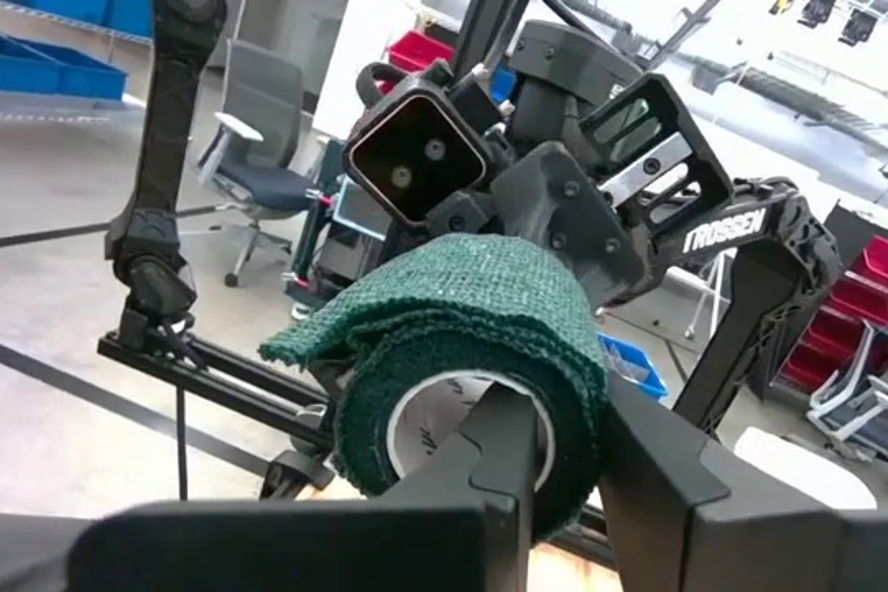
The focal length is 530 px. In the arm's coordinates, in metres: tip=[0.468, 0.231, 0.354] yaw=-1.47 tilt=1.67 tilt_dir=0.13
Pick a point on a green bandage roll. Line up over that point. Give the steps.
Green bandage roll: pixel (464, 352)
Spot straight below the gripper: (565, 389)
Offset right in the image: about -0.023 m
Offset up in the image: about -0.016 m, ignoring height (the point only appears above the landing spot because of the viewpoint)
Image right, in the arm's axes = (cos(yaw), sin(yaw)) = (cos(-1.47), sin(-1.47)) = (0.101, -0.995)
Image up, in the arm's axes = (-sin(yaw), cos(yaw)) = (0.995, 0.101)
Move = offset right * image right + offset up * image up = -0.023 * (0.101, -0.995) + (-0.016) * (0.995, 0.101) = (-0.018, 0.021) m
New position = tip + move = (0.468, 0.231) + (-0.018, 0.021) = (0.450, 0.252) m
Length of the move = sqrt((-0.018)^2 + 0.021^2) = 0.028 m
Lined up before moving (within 0.02 m)? 0.028 >= 0.02, so no
